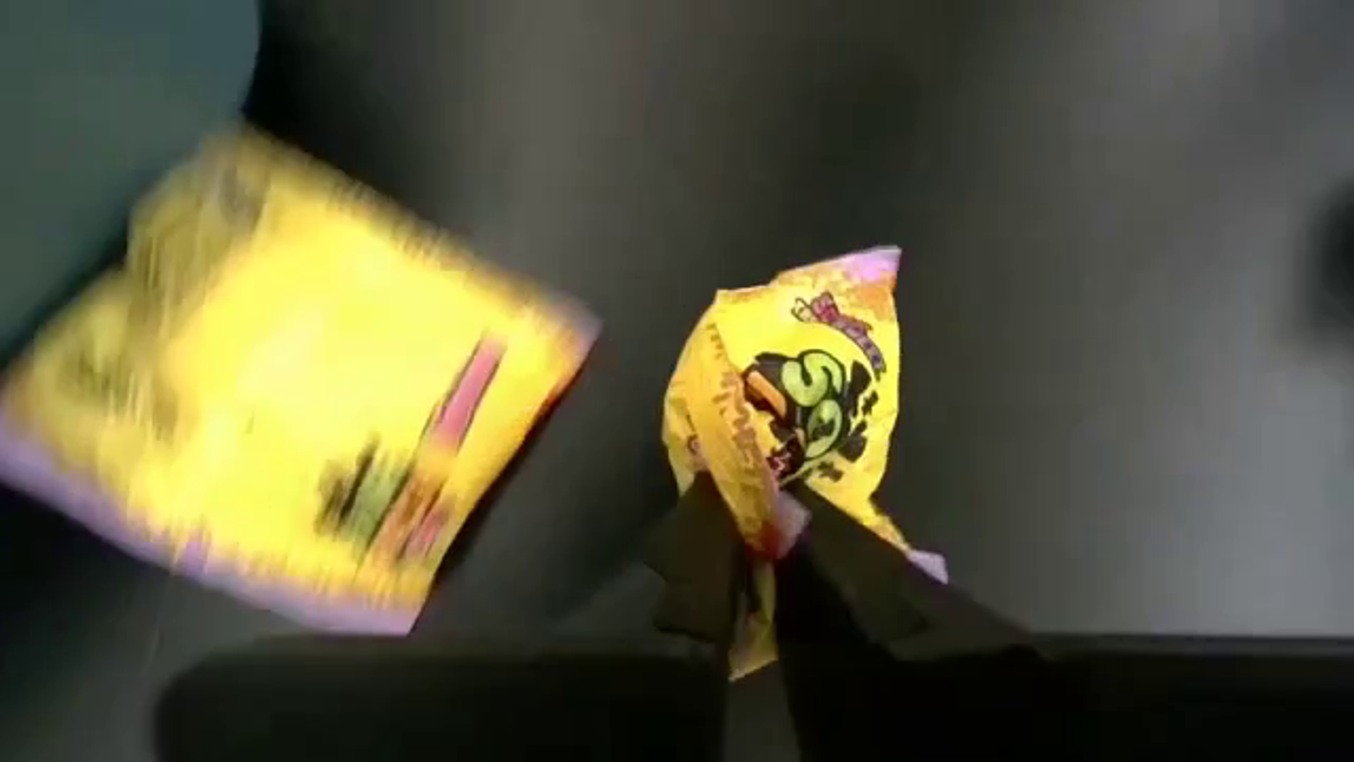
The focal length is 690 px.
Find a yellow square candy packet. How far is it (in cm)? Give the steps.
Location: (284, 390)
Edges: (97, 283), (478, 498)
Size in pixels = sqrt((478 - 97)^2 + (498 - 283)^2) = 437 px
True size ≈ 8.2 cm
Depth = focal length * true size / size in pixels = 690 * 8.2 / 437 = 12.9 cm
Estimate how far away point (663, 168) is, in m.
0.146
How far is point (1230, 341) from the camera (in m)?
0.156
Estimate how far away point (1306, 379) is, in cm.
15.8
